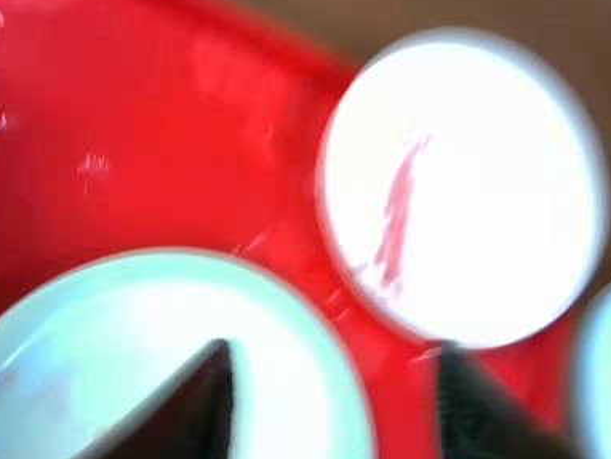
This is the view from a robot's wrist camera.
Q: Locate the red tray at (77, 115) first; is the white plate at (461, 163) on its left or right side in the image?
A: Right.
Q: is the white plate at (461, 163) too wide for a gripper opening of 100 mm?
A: Yes.
